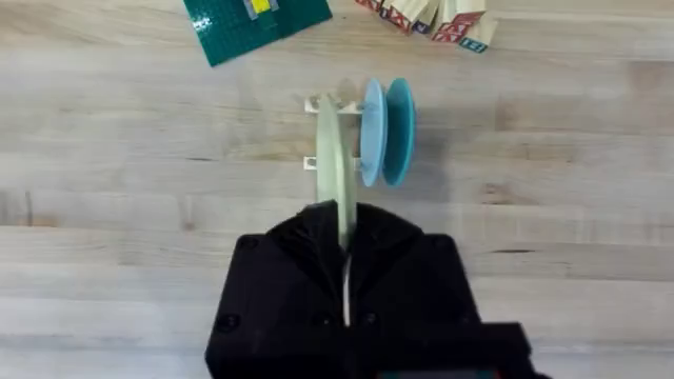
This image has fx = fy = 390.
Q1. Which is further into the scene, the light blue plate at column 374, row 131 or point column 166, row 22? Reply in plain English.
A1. Of the light blue plate at column 374, row 131 and point column 166, row 22, the one farther from the camera is point column 166, row 22.

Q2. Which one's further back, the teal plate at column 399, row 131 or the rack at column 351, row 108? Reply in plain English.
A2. As for the teal plate at column 399, row 131 and the rack at column 351, row 108, the farther away is the rack.

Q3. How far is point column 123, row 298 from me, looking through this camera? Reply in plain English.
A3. Point column 123, row 298 appears at a camera distance of 19.0 inches.

